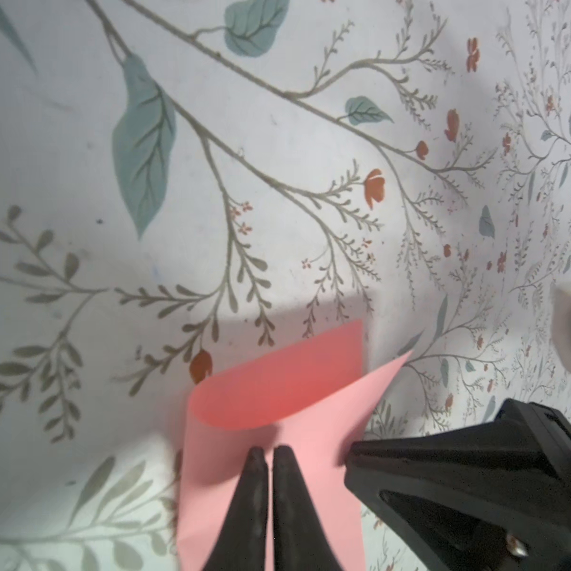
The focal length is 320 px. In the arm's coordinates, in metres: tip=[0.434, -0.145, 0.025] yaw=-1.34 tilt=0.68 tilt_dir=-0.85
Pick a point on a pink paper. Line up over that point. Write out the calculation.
Pink paper: pixel (258, 405)
Going straight down, the gripper lands at: (233, 428)
Gap right in the picture: about 0.011 m
Gap up in the picture: about 0.004 m
Picture right, in the arm's axes = (cos(yaw), sin(yaw)) = (cos(-1.34), sin(-1.34)) = (0.229, -0.973)
Picture up, in the arm's axes = (-sin(yaw), cos(yaw)) = (0.973, 0.229)
Move = gap right * picture right + gap up * picture up = 0.011 * (0.229, -0.973) + 0.004 * (0.973, 0.229) = (0.006, -0.010) m
New position = tip + move = (0.434, -0.145) + (0.006, -0.010) = (0.440, -0.155) m
Length of the move = sqrt(0.006^2 + (-0.010)^2) = 0.012 m
Lined up before moving (within 0.02 m)? 0.012 < 0.02, so yes
